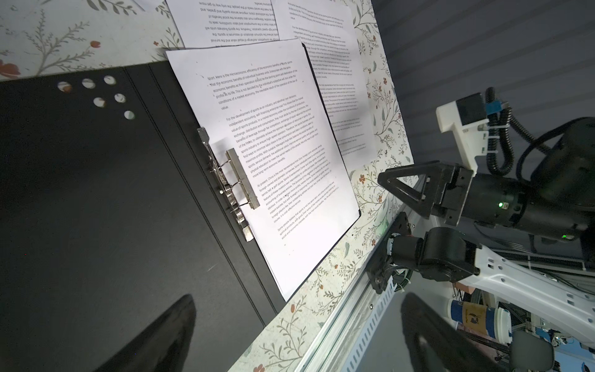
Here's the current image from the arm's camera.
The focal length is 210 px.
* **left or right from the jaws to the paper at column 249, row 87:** left
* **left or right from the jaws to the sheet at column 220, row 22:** left
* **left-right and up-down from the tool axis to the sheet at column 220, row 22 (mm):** left 90 / up 140
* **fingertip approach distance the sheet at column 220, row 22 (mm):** 249
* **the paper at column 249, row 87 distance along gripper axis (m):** 0.238
